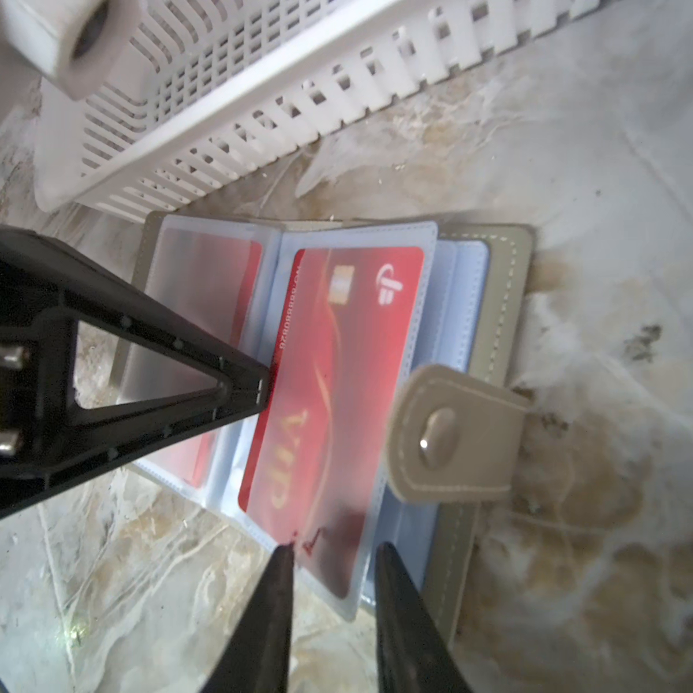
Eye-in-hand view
distance from fingertips to the white perforated basket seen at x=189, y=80: 20.6 centimeters
the red VIP credit card seen at x=309, y=480 left/right from fingers: left 0.8 centimeters
fingertip plane to the red VIP credit card seen at x=309, y=480: 2.0 centimeters
the red VIP credit card seen at x=309, y=480 offset above or below gripper aim (wrist camera): up 0.6 centimeters
